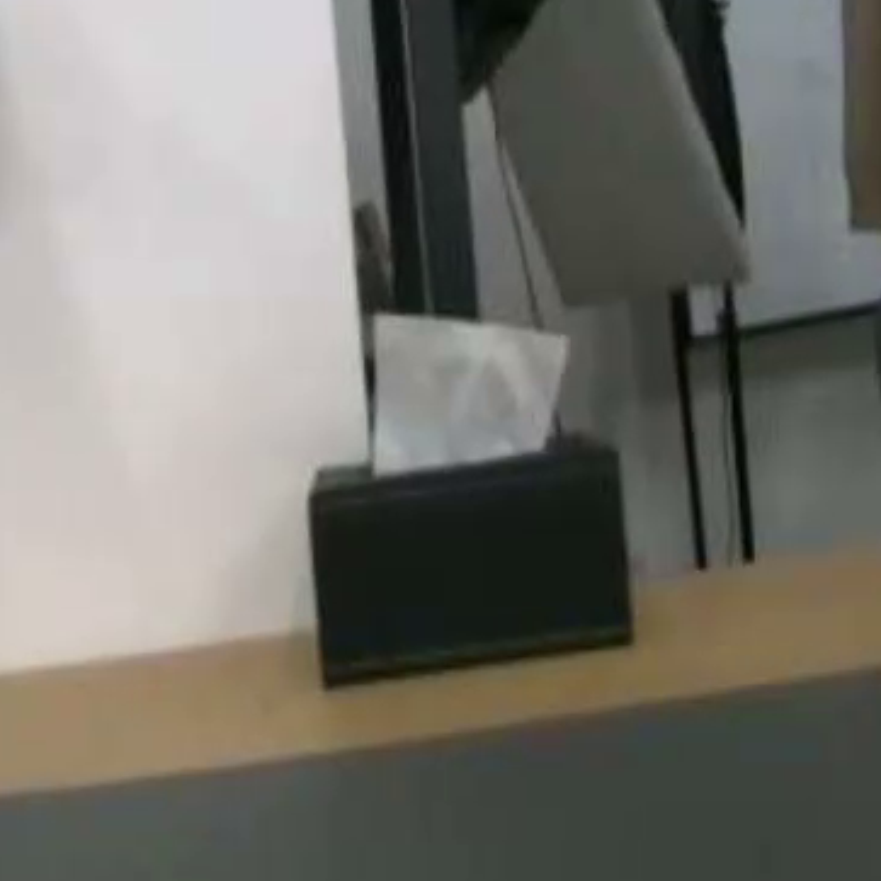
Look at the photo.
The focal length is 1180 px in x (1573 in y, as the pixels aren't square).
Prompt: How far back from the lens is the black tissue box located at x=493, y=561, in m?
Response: Roughly 0.740 m.

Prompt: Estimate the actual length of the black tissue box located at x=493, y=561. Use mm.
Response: Roughly 194 mm.

